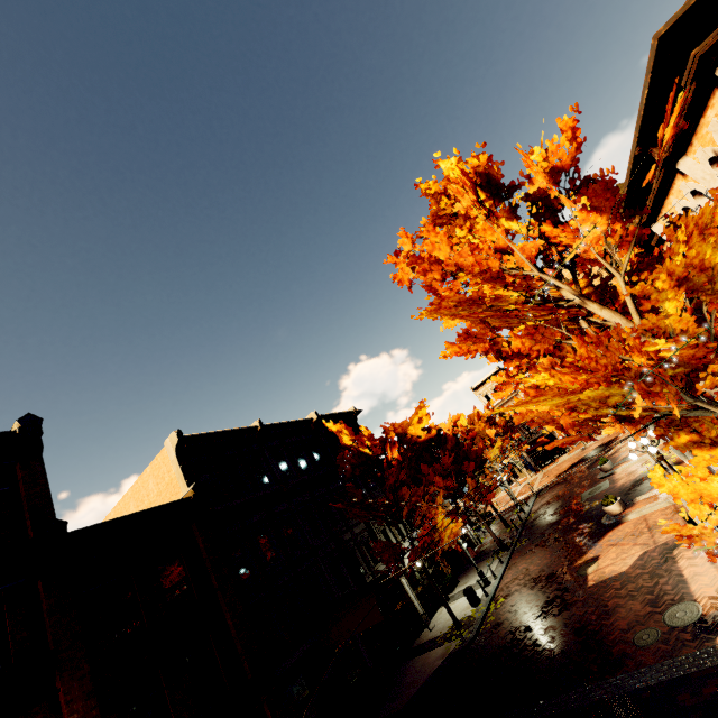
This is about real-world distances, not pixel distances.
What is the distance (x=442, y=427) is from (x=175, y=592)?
18887mm

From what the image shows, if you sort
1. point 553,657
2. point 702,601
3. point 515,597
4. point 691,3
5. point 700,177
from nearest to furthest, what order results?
point 691,3 → point 700,177 → point 702,601 → point 553,657 → point 515,597

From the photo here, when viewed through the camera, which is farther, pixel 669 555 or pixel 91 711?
pixel 669 555

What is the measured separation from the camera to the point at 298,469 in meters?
22.0

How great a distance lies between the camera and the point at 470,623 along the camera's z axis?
56.3 ft

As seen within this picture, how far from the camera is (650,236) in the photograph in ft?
45.8

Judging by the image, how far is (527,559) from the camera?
2078 cm

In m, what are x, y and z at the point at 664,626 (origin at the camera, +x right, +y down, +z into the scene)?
(8.21, 7.19, 9.64)

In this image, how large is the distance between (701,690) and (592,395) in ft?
24.5

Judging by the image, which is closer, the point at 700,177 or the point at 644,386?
the point at 644,386

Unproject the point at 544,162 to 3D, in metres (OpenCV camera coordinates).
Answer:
(2.92, -3.09, 5.64)

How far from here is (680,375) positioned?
15.1 ft

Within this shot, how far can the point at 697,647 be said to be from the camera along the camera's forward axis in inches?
331

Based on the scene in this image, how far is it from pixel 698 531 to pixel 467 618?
16507 mm

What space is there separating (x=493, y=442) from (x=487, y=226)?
112 ft

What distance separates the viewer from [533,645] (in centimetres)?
1261

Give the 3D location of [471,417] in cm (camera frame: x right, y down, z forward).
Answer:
(1152, 602, 3669)

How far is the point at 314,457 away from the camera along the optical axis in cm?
2402

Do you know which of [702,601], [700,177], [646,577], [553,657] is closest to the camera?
[700,177]

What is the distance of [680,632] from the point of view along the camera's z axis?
9.14 meters

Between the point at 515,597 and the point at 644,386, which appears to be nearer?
the point at 644,386

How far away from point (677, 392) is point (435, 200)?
37.4ft

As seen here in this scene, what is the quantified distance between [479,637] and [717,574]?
952cm
